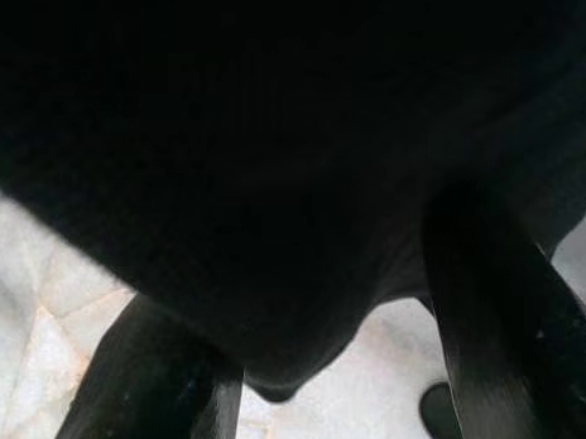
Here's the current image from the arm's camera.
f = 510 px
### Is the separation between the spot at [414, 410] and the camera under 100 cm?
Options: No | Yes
Yes

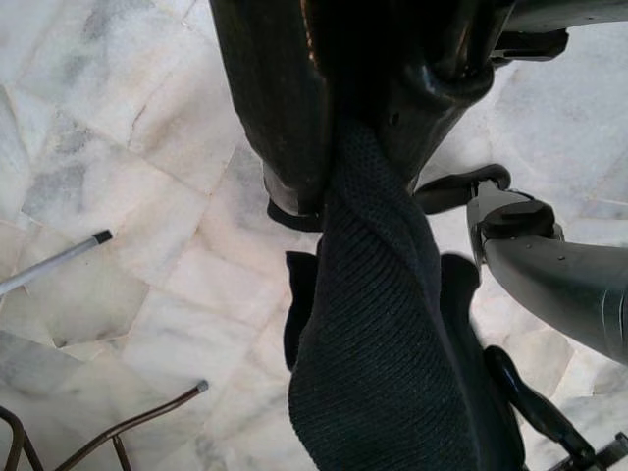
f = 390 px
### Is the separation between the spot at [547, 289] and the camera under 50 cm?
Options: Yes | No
Yes

